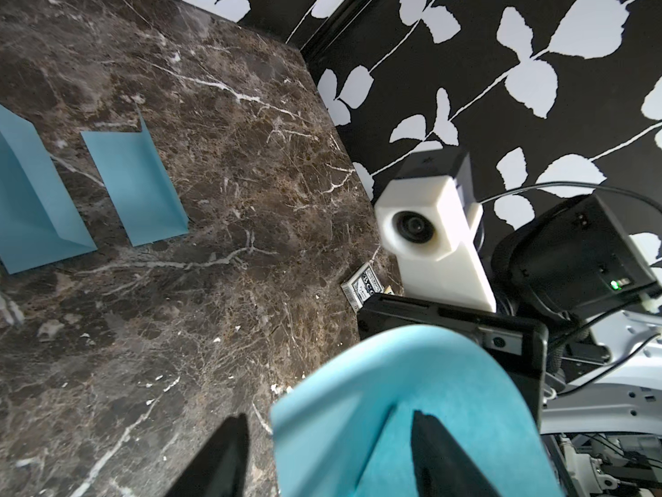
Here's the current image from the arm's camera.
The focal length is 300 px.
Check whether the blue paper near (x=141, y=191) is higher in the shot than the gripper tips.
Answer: yes
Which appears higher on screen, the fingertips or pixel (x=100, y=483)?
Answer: the fingertips
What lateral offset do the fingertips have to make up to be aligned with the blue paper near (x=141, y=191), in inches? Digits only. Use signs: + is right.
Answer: -7.9
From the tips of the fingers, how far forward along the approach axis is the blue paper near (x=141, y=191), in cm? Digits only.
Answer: 25.5
